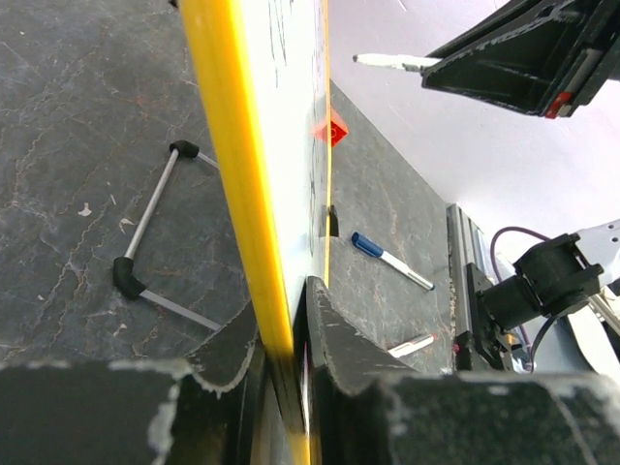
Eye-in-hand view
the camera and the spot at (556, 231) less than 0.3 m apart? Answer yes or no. no
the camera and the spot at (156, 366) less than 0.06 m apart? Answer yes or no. yes
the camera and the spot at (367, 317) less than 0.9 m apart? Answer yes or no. yes
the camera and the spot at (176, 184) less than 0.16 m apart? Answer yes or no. no
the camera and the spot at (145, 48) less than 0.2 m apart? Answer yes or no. no
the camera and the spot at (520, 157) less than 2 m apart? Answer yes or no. yes
